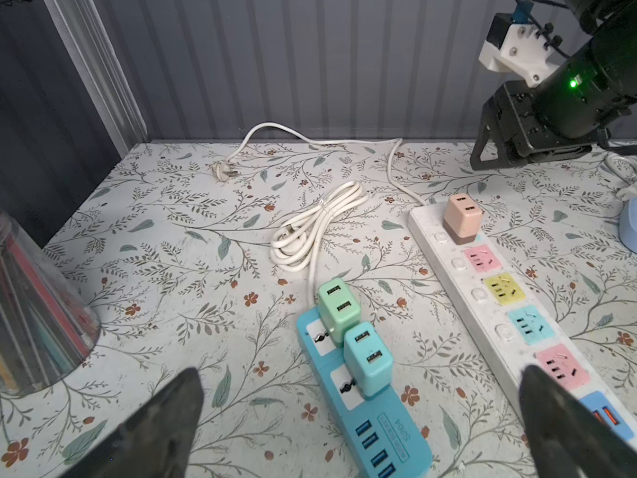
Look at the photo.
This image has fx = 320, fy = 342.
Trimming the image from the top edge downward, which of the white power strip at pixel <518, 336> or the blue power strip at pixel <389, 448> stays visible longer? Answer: the blue power strip
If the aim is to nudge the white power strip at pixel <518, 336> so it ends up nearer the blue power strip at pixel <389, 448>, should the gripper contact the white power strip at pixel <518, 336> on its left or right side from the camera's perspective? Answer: right
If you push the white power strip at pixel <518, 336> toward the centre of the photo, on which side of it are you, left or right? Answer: right
